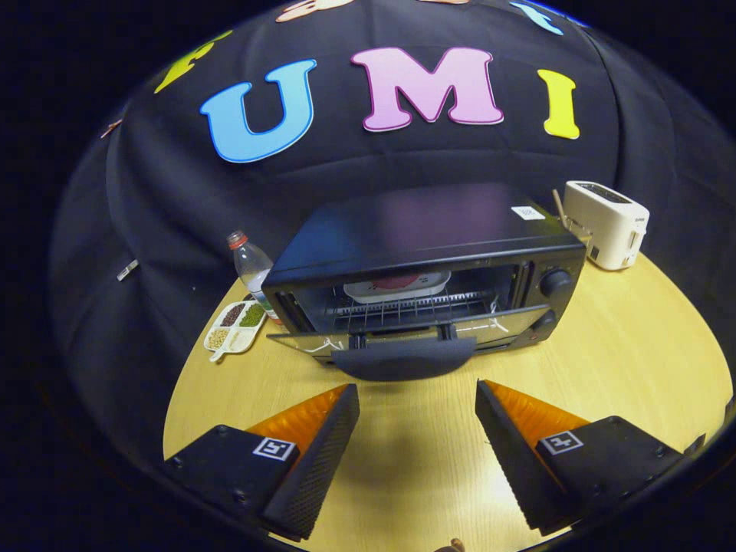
Input: Is pixel x=271, y=363 in front of pixel x=515, y=359, as seen from the camera? Return a boolean.
Output: false
Input: Is pixel x=369, y=436 in front of pixel x=238, y=136, as seen from the camera? Return a boolean.
Output: true
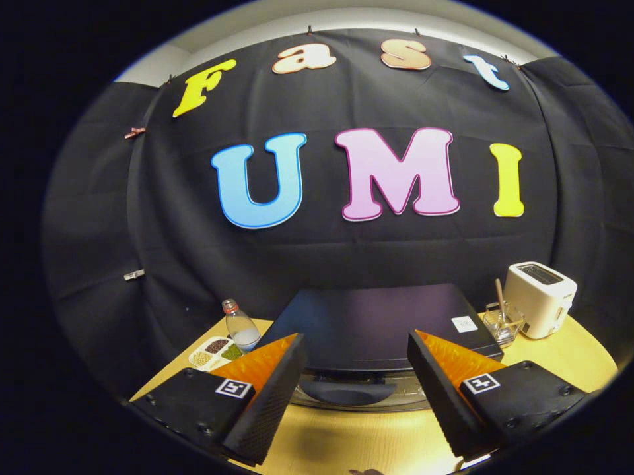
Input: Is pixel x=414, y=277 in front of pixel x=463, y=364, as seen from the camera? Return a boolean.
Output: false
Input: Is pixel x=392, y=316 in front of pixel x=438, y=229, as seen from the camera? Return a boolean.
Output: true
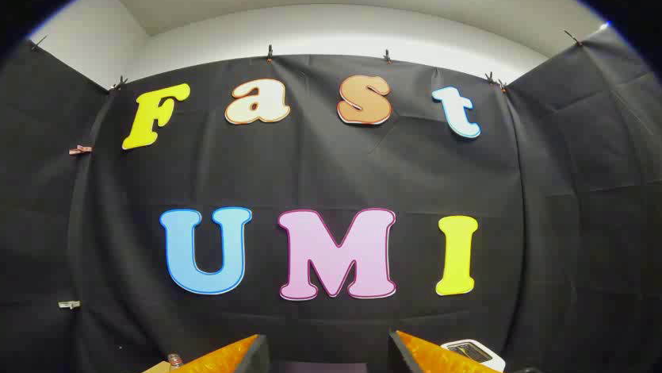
Input: Is pixel x=231, y=163 in front of pixel x=475, y=119, as seen from the camera? Return a boolean.
Output: true
Input: Is pixel x=369, y=117 in front of pixel x=280, y=209, as seen from the camera? Return a boolean.
Output: false
